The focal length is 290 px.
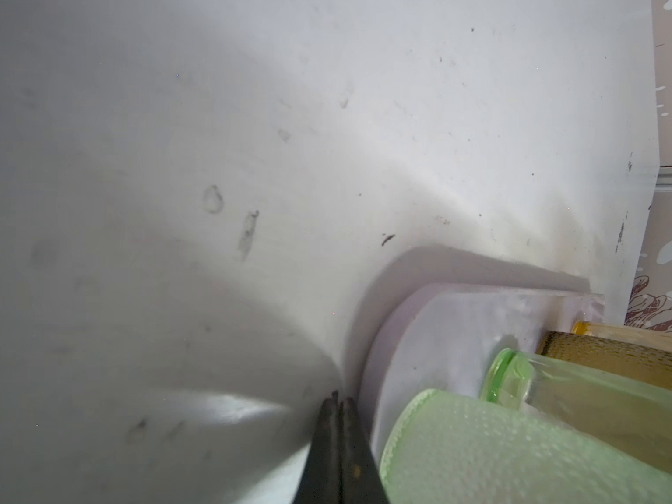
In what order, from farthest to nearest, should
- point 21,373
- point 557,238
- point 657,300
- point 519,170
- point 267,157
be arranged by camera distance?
point 657,300, point 557,238, point 519,170, point 267,157, point 21,373

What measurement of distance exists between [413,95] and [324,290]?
0.222 ft

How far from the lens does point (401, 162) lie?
0.10 meters

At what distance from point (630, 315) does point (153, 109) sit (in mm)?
912

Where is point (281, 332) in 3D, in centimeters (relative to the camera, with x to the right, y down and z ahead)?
(-1.5, 2.0, 8.1)

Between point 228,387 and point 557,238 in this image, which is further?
point 557,238

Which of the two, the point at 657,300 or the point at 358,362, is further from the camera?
the point at 657,300

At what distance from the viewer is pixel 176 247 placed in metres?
0.06

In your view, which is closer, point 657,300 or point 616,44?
point 616,44

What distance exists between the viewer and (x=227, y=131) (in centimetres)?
6.4

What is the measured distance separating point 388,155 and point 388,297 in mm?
46

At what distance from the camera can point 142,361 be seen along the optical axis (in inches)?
2.41

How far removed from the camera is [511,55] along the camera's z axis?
13.9 centimetres

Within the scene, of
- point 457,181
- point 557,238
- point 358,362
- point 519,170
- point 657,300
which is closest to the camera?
point 358,362

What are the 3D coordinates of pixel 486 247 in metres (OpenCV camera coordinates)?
(0.076, -0.003, 0.149)

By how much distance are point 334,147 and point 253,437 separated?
7.7 cm

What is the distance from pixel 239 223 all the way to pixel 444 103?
8.8 cm

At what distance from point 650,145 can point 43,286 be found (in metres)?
0.73

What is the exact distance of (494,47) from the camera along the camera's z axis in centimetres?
12.8

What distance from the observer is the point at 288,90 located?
0.07 meters

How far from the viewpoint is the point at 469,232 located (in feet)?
0.44

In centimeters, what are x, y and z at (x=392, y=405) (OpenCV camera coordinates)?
(2.1, 5.2, 10.9)

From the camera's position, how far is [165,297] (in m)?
0.06
